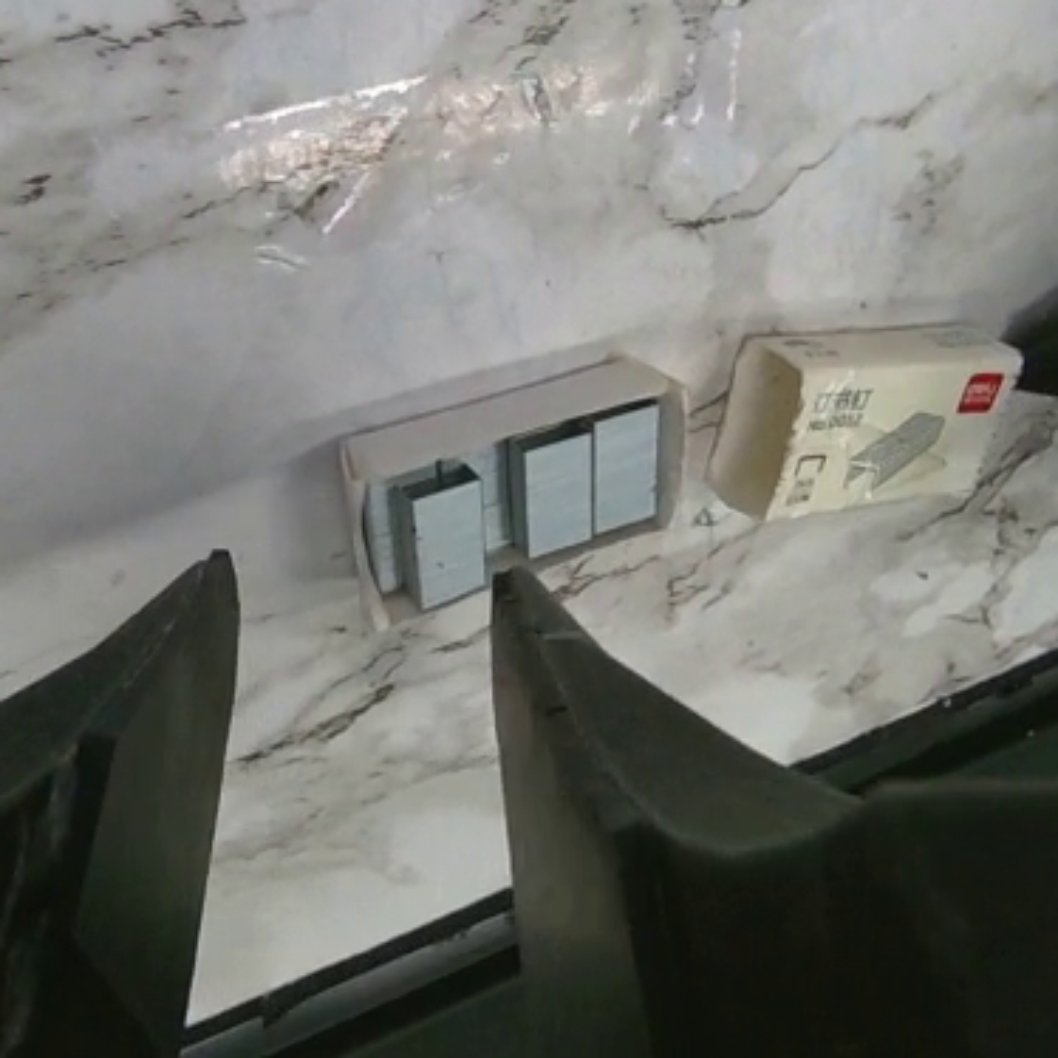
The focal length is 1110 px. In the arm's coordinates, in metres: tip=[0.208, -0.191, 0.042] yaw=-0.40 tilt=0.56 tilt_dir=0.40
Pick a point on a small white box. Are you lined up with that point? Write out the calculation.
Small white box: at (844, 420)
Going straight down, the gripper lands at: (287, 479)
Gap right in the picture ≈ 0.097 m
Gap up in the picture ≈ -0.001 m
Picture right, in the arm's axes = (cos(yaw), sin(yaw)) = (cos(-0.40), sin(-0.40)) = (0.921, -0.389)
Picture up, in the arm's axes = (-sin(yaw), cos(yaw)) = (0.389, 0.921)
Move = gap right · picture right + gap up · picture up = 0.097 · (0.921, -0.389) + (-0.001) · (0.389, 0.921) = (0.089, -0.039) m
Target = tip + move = (0.208, -0.191) + (0.089, -0.039) = (0.297, -0.230) m
Distance to move = √(0.089² + (-0.039)²) = 0.097 m
Lined up (within 0.02 m)? 0.097 ≥ 0.02, so no
